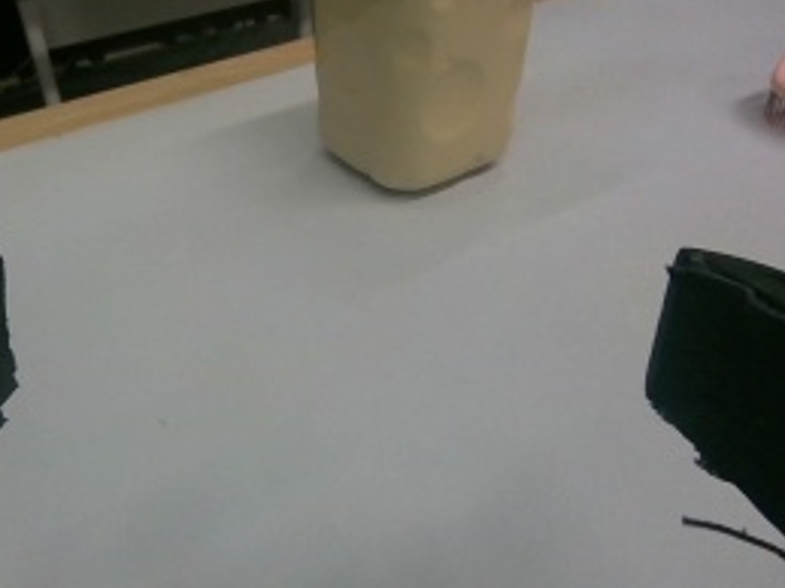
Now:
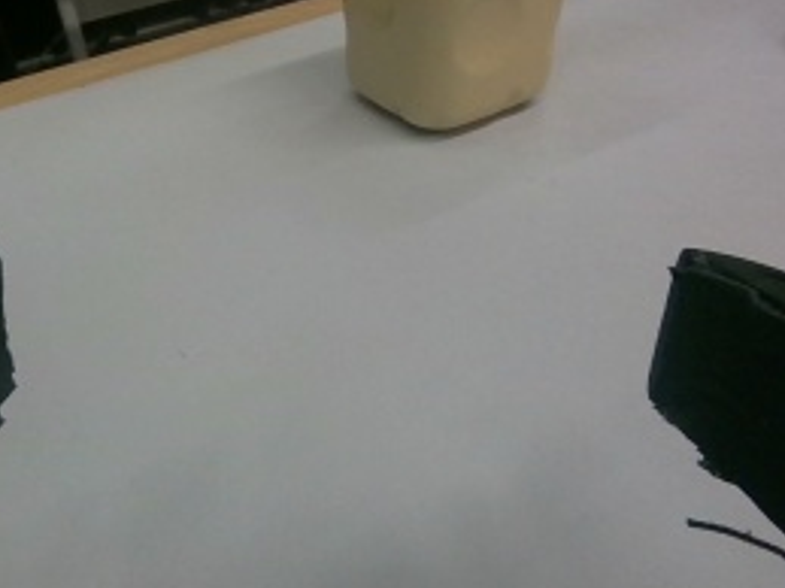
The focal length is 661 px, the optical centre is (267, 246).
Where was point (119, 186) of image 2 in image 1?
[97, 244]
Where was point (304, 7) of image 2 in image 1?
[276, 54]
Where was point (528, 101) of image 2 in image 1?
[491, 162]
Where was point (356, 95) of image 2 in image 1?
[327, 153]
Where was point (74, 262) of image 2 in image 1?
[53, 324]
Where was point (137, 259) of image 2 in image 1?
[116, 322]
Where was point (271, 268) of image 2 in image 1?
[248, 333]
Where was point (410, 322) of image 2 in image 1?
[382, 391]
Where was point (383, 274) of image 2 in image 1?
[356, 340]
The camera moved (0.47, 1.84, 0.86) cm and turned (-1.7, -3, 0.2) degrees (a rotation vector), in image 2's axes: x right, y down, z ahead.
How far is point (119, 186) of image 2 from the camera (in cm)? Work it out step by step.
Same point in image 1: (97, 244)
Lens distortion: small
Without the rotation = (97, 244) rotated by (1.7, 3, -0.2) degrees = (133, 225)
Parallax in y = 225 − 186 = 39 px
Pixels from centre = 225 − 246 = -21 px
Depth = (focal length × move down − pixels from centre × move ahead) / parallax = (661 × 1.84 − (-21) × 0.86) / 39 = (1216.24 − (-18.06)) / 39 = 1234.3 / 39 = 31.6 cm
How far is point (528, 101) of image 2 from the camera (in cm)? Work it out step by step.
Same point in image 1: (491, 162)
Lens distortion: small
Without the rotation = (491, 162) rotated by (1.7, 3, -0.2) degrees = (531, 139)
Parallax in y = 139 − 101 = 38 px
Pixels from centre = 139 − 246 = -107 px
Depth = (focal length × move down − pixels from centre × move ahead) / parallax = (661 × 1.84 − (-107) × 0.86) / 38 = (1216.24 − (-92.02)) / 38 = 1308.26 / 38 = 34.4 cm
